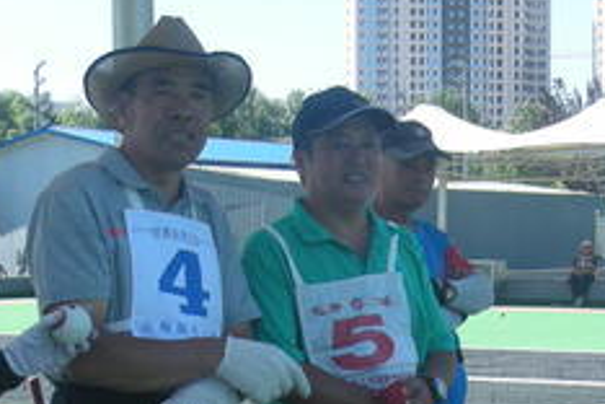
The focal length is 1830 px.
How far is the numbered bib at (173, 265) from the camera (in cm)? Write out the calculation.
Edge pixels: (171, 212), (171, 340)
True span ≈ 23.4 cm
Span in pixels = 340 − 212 = 128 px
Depth = focal length × true span ÷ span in pixels = 1830 × 23.4 ÷ 128 = 334.5 cm
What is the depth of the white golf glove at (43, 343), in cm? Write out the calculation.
Edge pixels: (15, 374), (90, 313)
True span ≈ 17.0 cm
Span in pixels = √((90 − 15)² + (374 − 313)²) = 97 px
Depth = focal length × true span ÷ span in pixels = 1830 × 17.0 ÷ 97 = 320.7 cm
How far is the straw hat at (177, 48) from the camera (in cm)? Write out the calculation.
Edge pixels: (83, 74), (252, 73)
True span ≈ 30.6 cm
Span in pixels = √((252 − 83)² + (74 − 73)²) = 169 px
Depth = focal length × true span ÷ span in pixels = 1830 × 30.6 ÷ 169 = 331.3 cm
